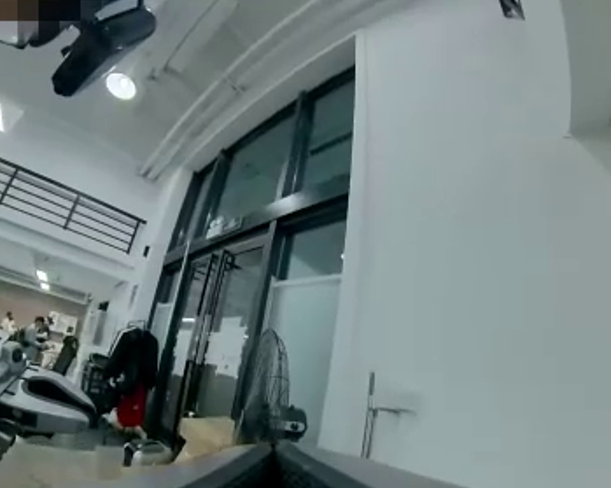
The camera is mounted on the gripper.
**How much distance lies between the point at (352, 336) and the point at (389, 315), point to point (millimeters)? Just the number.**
194

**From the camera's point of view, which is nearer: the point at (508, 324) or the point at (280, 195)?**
point at (508, 324)

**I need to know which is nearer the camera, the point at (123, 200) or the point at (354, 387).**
point at (354, 387)

